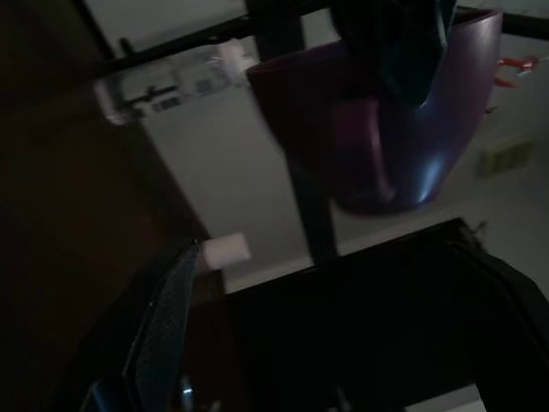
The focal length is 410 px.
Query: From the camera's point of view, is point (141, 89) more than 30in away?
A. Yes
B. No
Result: B.
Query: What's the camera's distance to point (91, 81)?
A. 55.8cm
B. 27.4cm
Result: A.
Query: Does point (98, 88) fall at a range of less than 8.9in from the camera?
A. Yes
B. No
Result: B.
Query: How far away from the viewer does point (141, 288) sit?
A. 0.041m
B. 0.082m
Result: B.
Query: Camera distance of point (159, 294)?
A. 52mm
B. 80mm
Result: B.
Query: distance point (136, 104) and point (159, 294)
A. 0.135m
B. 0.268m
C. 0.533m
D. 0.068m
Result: C.
